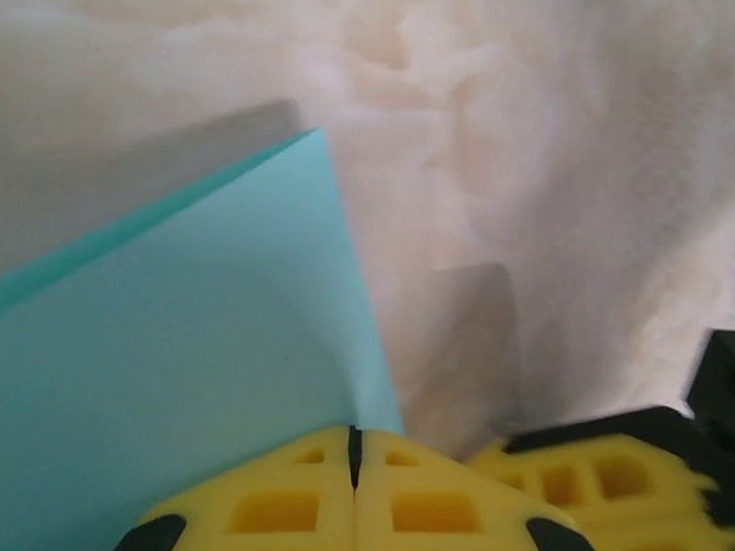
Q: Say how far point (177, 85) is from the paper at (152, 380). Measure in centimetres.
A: Roughly 3.8cm
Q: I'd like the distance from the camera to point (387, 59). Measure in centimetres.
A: Roughly 8.7cm
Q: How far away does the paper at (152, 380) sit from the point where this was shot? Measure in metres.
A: Roughly 0.072m
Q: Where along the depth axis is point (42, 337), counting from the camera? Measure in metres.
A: Roughly 0.063m
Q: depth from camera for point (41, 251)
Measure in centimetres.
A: Roughly 6.1cm
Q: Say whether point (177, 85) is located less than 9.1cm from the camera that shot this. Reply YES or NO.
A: YES
